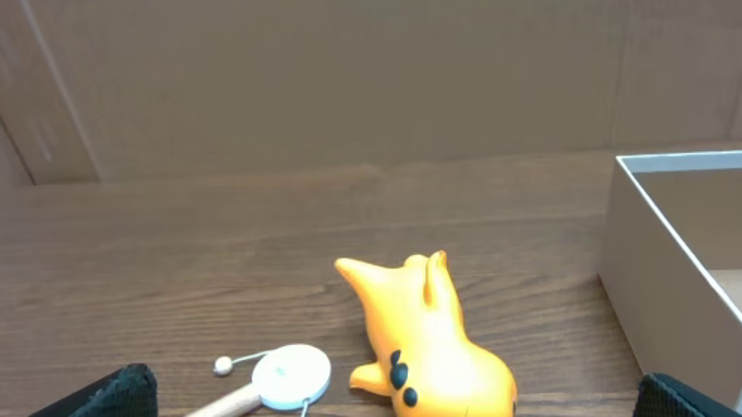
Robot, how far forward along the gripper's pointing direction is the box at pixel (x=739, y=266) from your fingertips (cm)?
24.8 centimeters.
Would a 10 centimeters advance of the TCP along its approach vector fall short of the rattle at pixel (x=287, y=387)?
Yes.
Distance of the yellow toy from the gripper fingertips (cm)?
15.1 centimeters.
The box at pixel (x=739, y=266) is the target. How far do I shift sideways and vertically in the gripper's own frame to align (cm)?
Right 26.2 centimeters; down 12.5 centimeters.
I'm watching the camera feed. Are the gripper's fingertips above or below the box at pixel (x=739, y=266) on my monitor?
Below.
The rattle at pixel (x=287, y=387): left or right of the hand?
Left.
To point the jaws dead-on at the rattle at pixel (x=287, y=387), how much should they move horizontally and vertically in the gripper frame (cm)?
Left 7.1 centimeters; down 15.7 centimeters.
